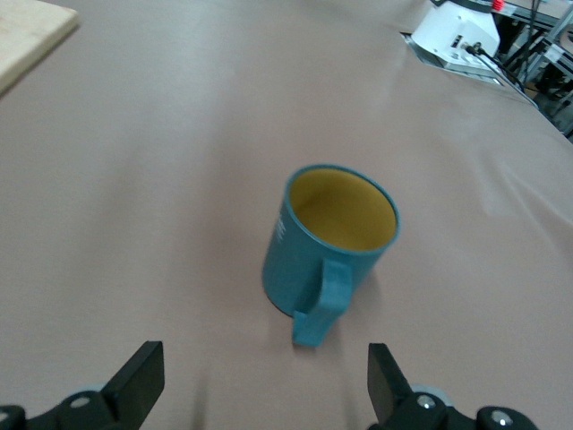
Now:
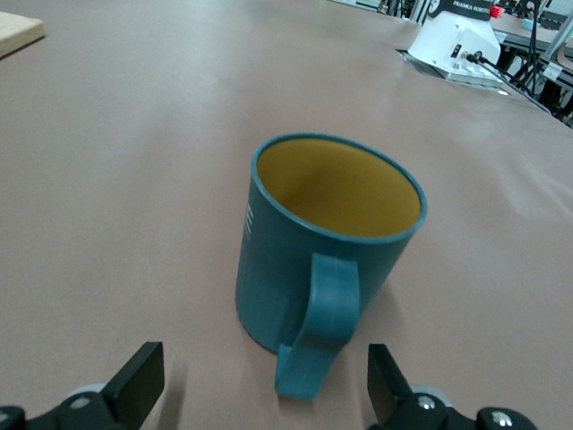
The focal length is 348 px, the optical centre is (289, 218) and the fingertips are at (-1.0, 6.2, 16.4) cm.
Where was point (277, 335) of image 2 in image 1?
[294, 305]
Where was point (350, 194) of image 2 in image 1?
[349, 207]
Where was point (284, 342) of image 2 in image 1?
[298, 310]
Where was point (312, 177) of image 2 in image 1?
[323, 194]
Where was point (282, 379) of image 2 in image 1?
[298, 333]
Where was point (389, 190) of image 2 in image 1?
[377, 208]
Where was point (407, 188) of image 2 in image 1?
[389, 210]
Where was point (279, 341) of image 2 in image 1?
[295, 309]
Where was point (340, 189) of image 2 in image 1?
[343, 203]
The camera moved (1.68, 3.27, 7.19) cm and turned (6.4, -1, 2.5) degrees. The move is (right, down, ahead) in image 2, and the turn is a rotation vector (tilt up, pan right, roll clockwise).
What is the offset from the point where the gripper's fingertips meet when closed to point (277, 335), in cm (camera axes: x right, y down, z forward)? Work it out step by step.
In image 1: (294, 305)
Lens distortion: small
Without the rotation = (294, 305) rotated by (-6.4, 1, -2.5) degrees = (305, 347)
Parallax in x = 305 - 277 = 28 px
Pixels from centre = 305 - 289 = 16 px
Depth = (focal length * move right - pixels from centre * move ahead) / parallax = (348 * 1.68 - 16 * 7.19) / 28 = (584.64 - 115.04) / 28 = 469.6 / 28 = 16.8 cm
Right of the camera = (x - centre x) * depth / focal length = (277 - 289) * 16.8 / 348 = -0.6 cm
Down from the camera = (y - centre y) * depth / focal length = (335 - 218) * 16.8 / 348 = 5.6 cm
From the fingertips = (right, down, depth) - fingertips = (-0.6, 5.6, 16.8) - (-1.0, 6.2, 16.4) = (0.4, -0.6, 0.4) cm
Between the fingers? yes
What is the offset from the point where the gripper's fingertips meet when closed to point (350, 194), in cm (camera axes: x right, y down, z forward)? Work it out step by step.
In image 1: (349, 207)
Lens distortion: small
Without the rotation = (349, 207) rotated by (-6.4, 1, -2.5) degrees = (356, 243)
Parallax in y = 243 - 194 = 49 px
Pixels from centre = 243 - 218 = 25 px
Depth = (focal length * move down - pixels from centre * move ahead) / parallax = (348 * 3.27 - 25 * 7.19) / 49 = (1137.96 - 179.75) / 49 = 958.21 / 49 = 19.6 cm
Right of the camera = (x - centre x) * depth / focal length = (350 - 289) * 19.6 / 348 = 3.4 cm
Down from the camera = (y - centre y) * depth / focal length = (194 - 218) * 19.6 / 348 = -1.4 cm
From the fingertips = (right, down, depth) - fingertips = (3.4, -1.4, 19.6) - (-1.0, 6.2, 16.4) = (4.4, -7.6, 3.2) cm
Between the fingers? no
